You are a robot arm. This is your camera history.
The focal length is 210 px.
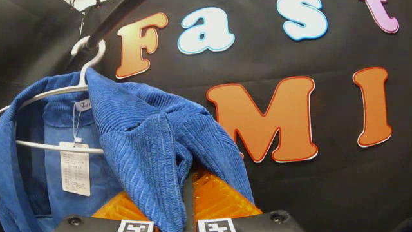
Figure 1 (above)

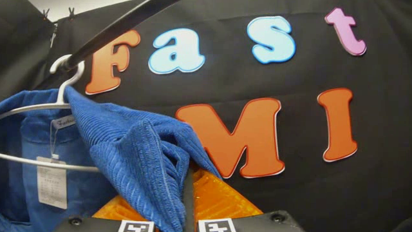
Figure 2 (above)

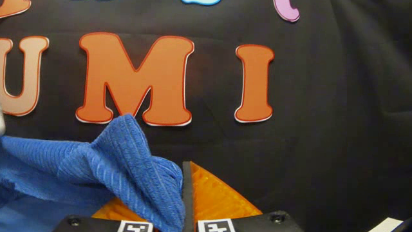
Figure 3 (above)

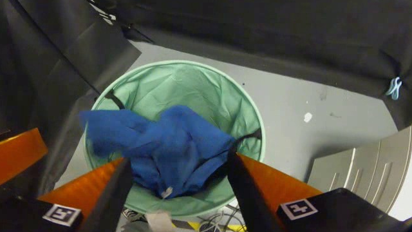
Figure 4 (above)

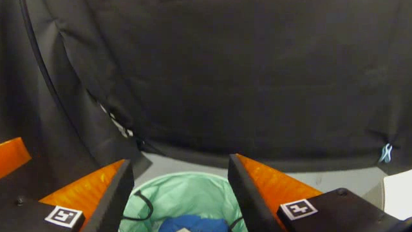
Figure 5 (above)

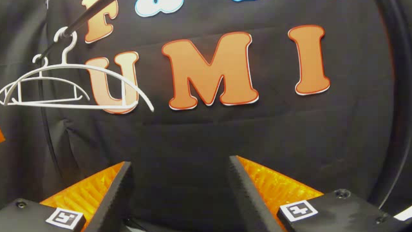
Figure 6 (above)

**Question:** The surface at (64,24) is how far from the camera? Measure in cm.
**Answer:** 88.2 cm

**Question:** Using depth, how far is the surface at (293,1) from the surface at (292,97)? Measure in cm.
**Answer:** 45.7 cm

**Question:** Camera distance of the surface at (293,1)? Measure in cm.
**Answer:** 69.3 cm

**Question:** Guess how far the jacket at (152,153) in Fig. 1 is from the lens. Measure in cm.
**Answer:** 11.4 cm

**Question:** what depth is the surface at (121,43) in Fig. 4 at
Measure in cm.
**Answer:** 104.1 cm

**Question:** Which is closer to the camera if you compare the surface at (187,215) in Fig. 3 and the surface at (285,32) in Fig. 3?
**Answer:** the surface at (187,215) in Fig. 3

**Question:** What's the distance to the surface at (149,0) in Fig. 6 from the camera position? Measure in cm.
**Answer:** 79.1 cm

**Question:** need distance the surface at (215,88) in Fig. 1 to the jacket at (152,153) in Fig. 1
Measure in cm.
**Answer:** 63.6 cm

